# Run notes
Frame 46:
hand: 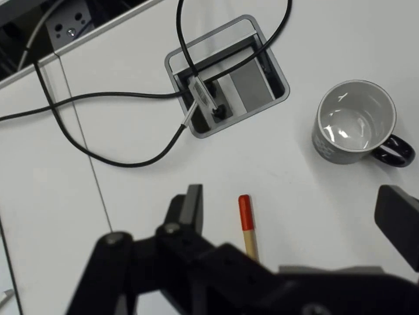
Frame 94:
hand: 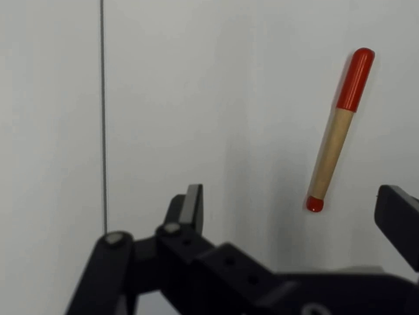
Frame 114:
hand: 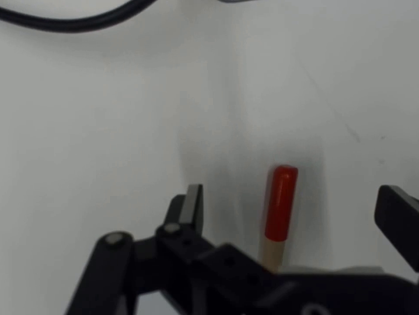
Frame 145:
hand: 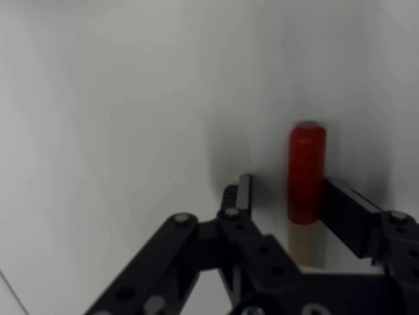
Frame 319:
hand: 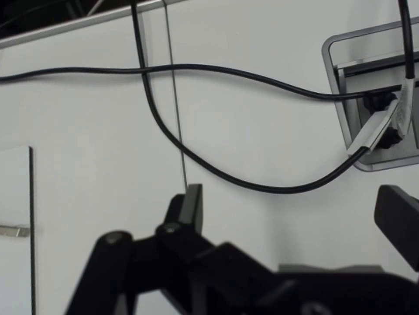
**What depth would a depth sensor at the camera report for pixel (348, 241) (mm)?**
308 millimeters or so.

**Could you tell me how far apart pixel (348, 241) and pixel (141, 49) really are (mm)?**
Somewhere around 328 millimeters.

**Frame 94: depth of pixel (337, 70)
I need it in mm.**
Close to 255 millimeters.

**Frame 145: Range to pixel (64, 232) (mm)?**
Looks like 194 millimeters.

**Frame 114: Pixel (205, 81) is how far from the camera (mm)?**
Somewhere near 203 millimeters.

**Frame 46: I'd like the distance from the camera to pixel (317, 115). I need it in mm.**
Its depth is about 361 millimeters.

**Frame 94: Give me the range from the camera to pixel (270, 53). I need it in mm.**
Roughly 260 millimeters from the viewpoint.

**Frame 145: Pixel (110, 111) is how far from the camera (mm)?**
Around 163 millimeters.

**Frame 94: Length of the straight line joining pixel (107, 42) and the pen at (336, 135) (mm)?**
It's about 203 millimeters.

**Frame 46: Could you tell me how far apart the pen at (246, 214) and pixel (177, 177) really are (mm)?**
124 millimeters

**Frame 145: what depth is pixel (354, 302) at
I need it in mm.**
The depth is 84 millimeters.

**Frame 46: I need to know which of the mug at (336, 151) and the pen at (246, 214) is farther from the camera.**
Probably the pen.

